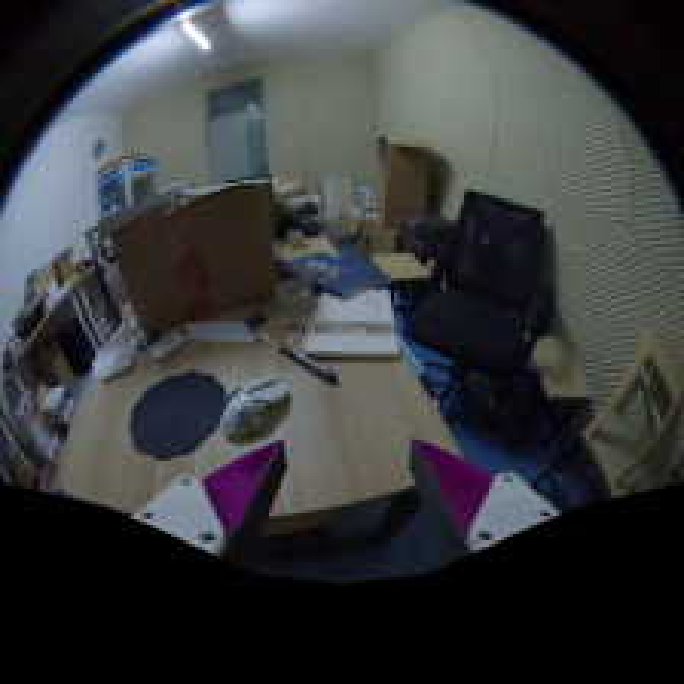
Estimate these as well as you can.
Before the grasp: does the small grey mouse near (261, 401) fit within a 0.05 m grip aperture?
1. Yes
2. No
2

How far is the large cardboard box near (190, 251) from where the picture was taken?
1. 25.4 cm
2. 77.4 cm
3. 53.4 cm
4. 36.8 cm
3

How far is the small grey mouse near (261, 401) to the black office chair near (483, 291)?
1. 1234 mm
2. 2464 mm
1

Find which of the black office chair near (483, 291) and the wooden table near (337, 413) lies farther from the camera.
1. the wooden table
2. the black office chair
2

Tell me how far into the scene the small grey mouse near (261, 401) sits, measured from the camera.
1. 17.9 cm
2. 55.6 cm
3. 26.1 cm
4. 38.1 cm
4

